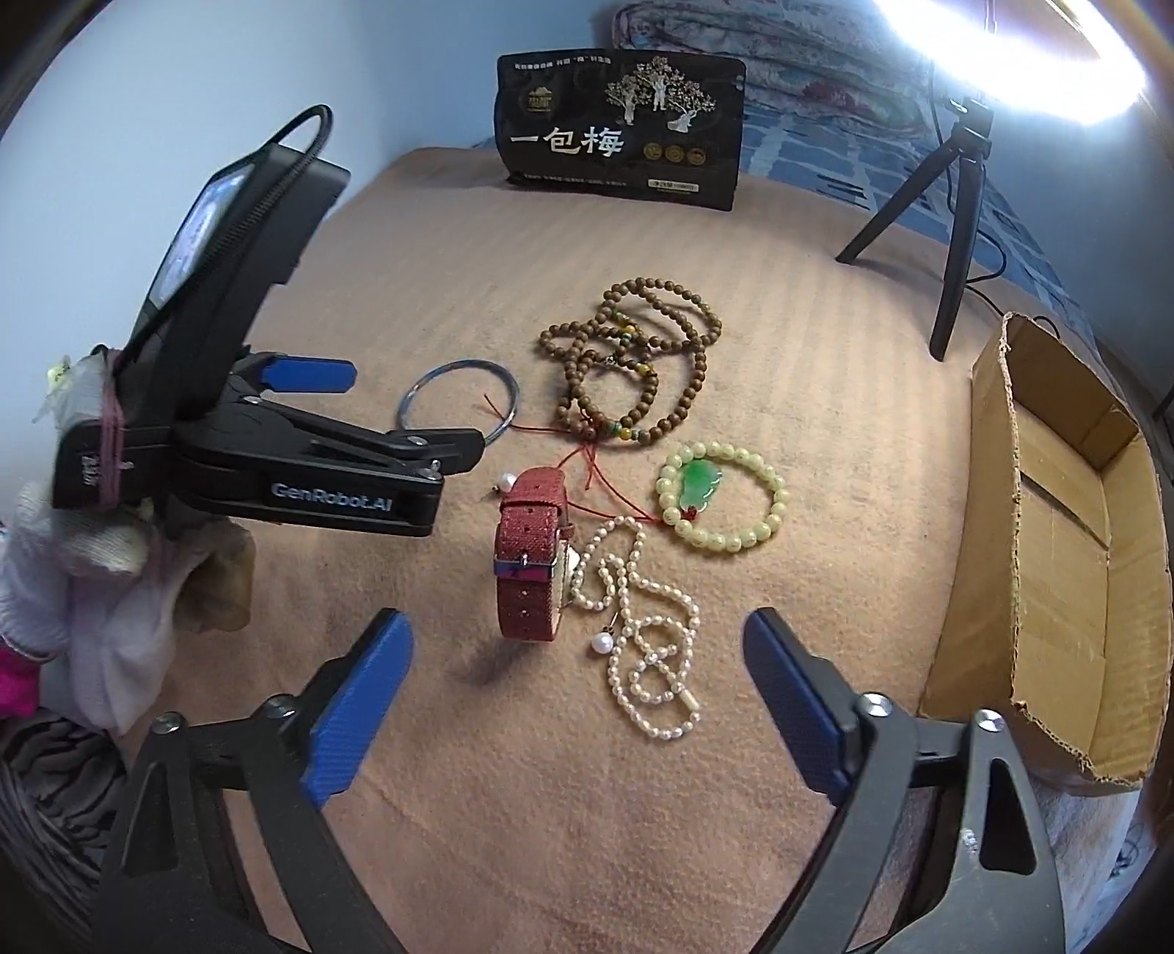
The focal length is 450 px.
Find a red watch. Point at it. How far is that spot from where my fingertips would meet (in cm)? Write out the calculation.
Where the fingertips would meet: pixel (581, 611), depth: about 12.9 cm
Red watch: pixel (536, 528), depth: about 14.3 cm
Ahead = object depth - fingertip depth = 14.3 - 12.9 = 1.4 cm
Right of the fingertips: about -1.4 cm
Down from the fingertips: about -2.4 cm
Straight-line distance = sqrt(ahead^2 + right^2 + down^2) = sqrt(1.4^2 + (-1.4)^2 + (-2.4)^2) = 3.1 cm
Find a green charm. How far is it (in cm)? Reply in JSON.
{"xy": [698, 475], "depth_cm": 20.5}
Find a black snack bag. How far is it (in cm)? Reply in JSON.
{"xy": [633, 124], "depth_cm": 31.0}
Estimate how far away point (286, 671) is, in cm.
17.4
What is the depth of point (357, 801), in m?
0.14
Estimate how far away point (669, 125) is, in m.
0.30
